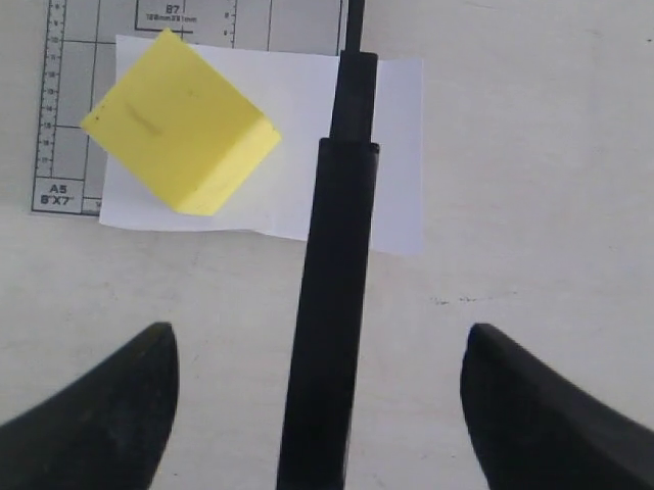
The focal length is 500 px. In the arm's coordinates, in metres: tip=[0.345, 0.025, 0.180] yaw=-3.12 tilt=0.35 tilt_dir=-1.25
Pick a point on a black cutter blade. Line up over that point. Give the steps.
Black cutter blade: at (337, 307)
Where the gripper would land: (328, 341)
Gap right in the picture ≈ 0.002 m
Gap up in the picture ≈ 0.009 m
Picture right, in the arm's axes = (cos(yaw), sin(yaw)) = (cos(-3.12), sin(-3.12)) = (-1.000, -0.022)
Picture up, in the arm's axes = (-sin(yaw), cos(yaw)) = (0.022, -1.000)
Move = gap right × picture right + gap up × picture up = 0.002 × (-1.000, -0.022) + 0.009 × (0.022, -1.000) = (-0.002, -0.009) m
Target = tip + move = (0.345, 0.025) + (-0.002, -0.009) = (0.343, 0.016) m
Length of the move = √((-0.002)² + (-0.009)²) = 0.009 m
Lined up before the move (within 0.02 m)? 0.009 < 0.02, so yes
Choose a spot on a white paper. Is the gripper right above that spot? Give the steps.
White paper: at (399, 153)
Where the gripper would land: (328, 341)
Gap right in the picture ≈ 0.028 m
Gap up in the picture ≈ 0.069 m
Picture right, in the arm's axes = (cos(yaw), sin(yaw)) = (cos(-3.12), sin(-3.12)) = (-1.000, -0.022)
Picture up, in the arm's axes = (-sin(yaw), cos(yaw)) = (0.022, -1.000)
Move = gap right × picture right + gap up × picture up = 0.028 × (-1.000, -0.022) + 0.069 × (0.022, -1.000) = (-0.026, -0.070) m
Target = tip + move = (0.345, 0.025) + (-0.026, -0.070) = (0.319, -0.045) m
Length of the move = √((-0.026)² + (-0.070)²) = 0.075 m
Lined up (within 0.02 m)? 0.075 ≥ 0.02, so no
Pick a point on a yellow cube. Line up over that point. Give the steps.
Yellow cube: at (179, 123)
Where the gripper would land: (328, 341)
Gap right in the picture ≈ -0.074 m
Gap up in the picture ≈ 0.076 m
Picture right, in the arm's axes = (cos(yaw), sin(yaw)) = (cos(-3.12), sin(-3.12)) = (-1.000, -0.022)
Picture up, in the arm's axes = (-sin(yaw), cos(yaw)) = (0.022, -1.000)
Move = gap right × picture right + gap up × picture up = -0.074 × (-1.000, -0.022) + 0.076 × (0.022, -1.000) = (0.076, -0.074) m
Target = tip + move = (0.345, 0.025) + (0.076, -0.074) = (0.421, -0.049) m
Length of the move = √(0.076² + (-0.074)²) = 0.106 m
Lined up before the move (within 0.02 m)? 0.106 ≥ 0.02, so no
